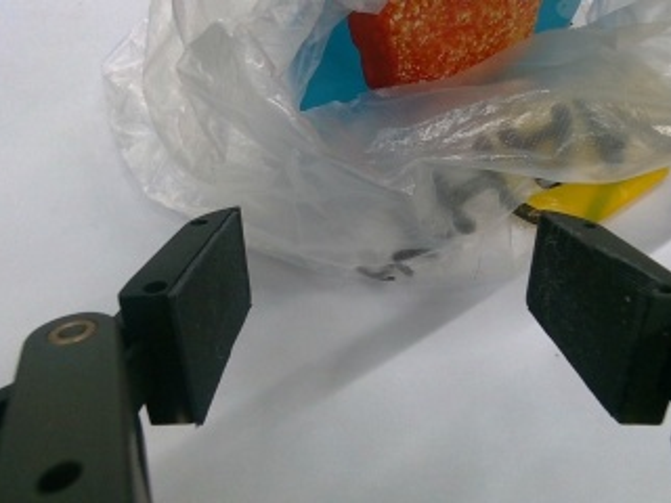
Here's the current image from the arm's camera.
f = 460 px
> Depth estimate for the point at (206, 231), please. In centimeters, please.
Around 9.2 cm.
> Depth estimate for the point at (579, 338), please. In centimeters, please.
Around 8.7 cm.
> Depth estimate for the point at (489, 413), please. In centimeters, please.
Around 13.3 cm.
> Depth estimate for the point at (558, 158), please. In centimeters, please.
Around 13.9 cm.
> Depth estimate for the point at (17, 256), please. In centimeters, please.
Around 16.5 cm.
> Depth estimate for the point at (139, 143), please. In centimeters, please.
Around 19.1 cm.
